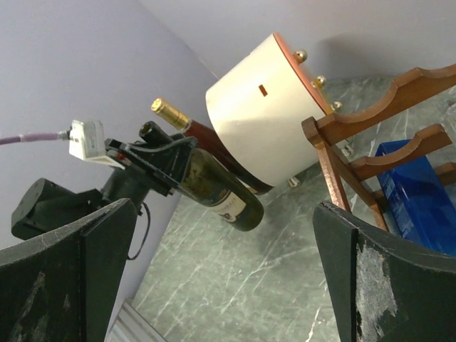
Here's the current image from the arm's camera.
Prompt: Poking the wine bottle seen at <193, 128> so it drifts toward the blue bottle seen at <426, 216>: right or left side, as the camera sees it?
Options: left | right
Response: left

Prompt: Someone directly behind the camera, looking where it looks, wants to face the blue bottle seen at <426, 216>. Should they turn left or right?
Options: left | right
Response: right

